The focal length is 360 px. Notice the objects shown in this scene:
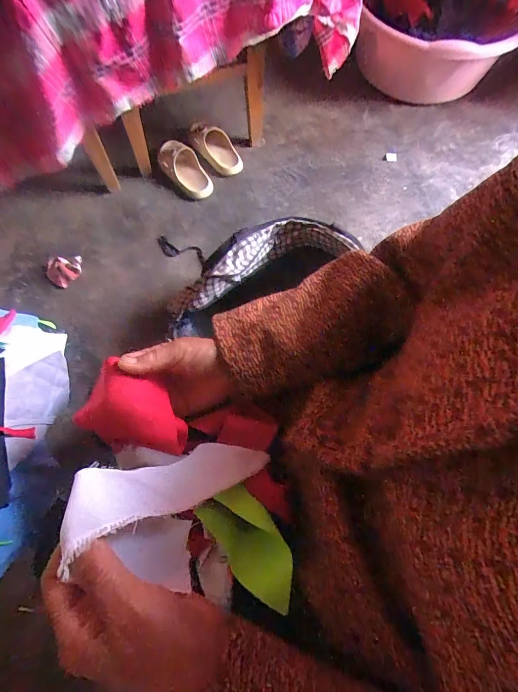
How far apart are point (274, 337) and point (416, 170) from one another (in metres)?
1.011

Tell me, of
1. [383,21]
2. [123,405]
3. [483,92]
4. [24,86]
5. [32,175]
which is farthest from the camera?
[483,92]

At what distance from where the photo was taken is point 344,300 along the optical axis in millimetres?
338

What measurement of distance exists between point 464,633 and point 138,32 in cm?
90.9

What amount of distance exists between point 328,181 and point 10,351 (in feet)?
3.178

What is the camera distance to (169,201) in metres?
1.031

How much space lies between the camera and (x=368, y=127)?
116.3 cm

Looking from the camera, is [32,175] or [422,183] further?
[422,183]

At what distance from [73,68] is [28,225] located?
0.445 metres

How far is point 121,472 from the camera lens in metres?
0.266

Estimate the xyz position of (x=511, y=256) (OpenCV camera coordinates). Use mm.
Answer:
(152, -54, 219)

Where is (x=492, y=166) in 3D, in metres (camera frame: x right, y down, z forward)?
(0.710, -0.547, 1.109)

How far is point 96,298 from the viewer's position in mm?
925

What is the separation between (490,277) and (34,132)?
3.046ft

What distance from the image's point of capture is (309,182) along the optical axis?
3.558 ft

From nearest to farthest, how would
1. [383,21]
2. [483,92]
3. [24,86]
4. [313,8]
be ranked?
[24,86]
[313,8]
[383,21]
[483,92]

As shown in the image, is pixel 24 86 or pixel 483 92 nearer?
pixel 24 86

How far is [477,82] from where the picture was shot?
3.806 feet

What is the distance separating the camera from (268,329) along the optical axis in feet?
1.136

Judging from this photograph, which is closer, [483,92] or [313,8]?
[313,8]

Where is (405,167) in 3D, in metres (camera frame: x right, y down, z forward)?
(0.441, -0.536, 1.097)

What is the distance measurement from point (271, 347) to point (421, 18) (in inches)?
50.61

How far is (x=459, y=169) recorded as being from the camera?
1.066 metres
